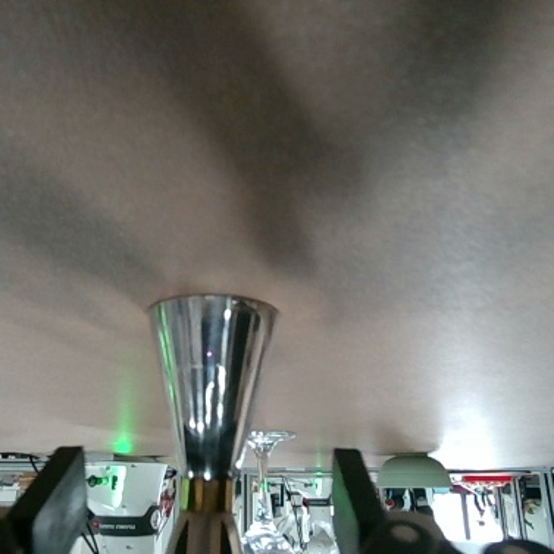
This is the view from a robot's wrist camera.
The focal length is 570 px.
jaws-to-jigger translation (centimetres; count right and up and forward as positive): [+0.2, +4.6, -0.1]
